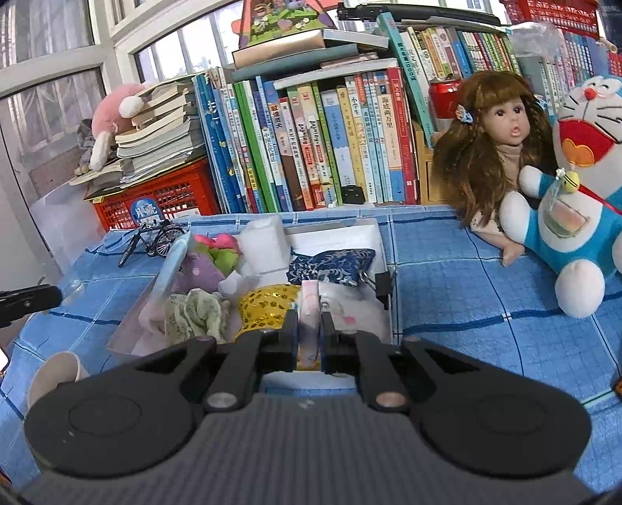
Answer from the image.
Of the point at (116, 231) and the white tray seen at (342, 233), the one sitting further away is the point at (116, 231).
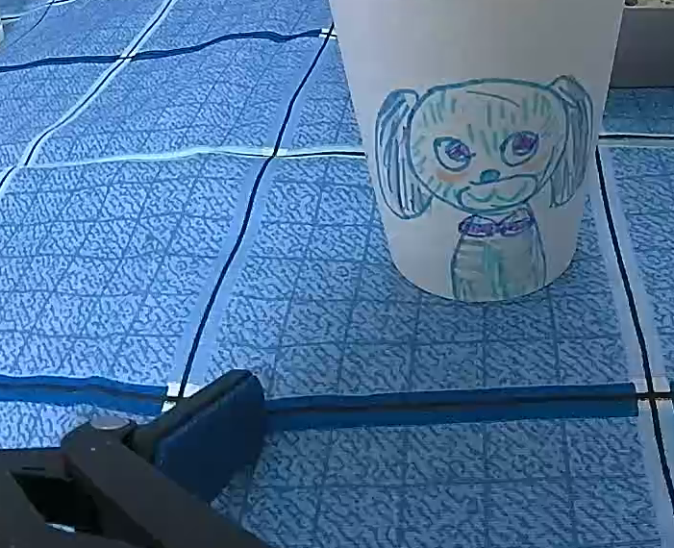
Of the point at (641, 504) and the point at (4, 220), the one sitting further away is the point at (4, 220).
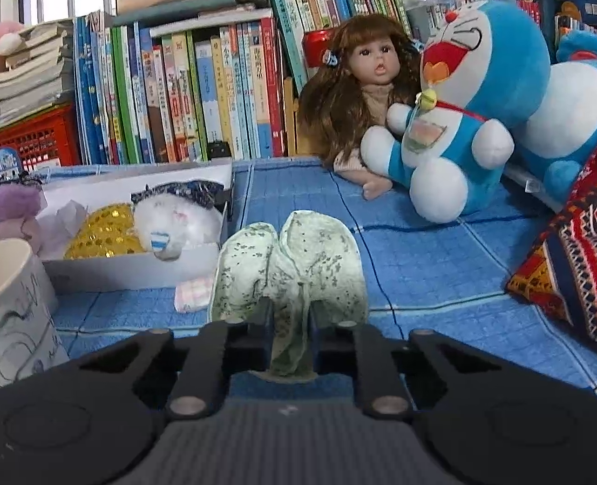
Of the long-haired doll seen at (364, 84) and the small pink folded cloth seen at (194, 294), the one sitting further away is the long-haired doll.
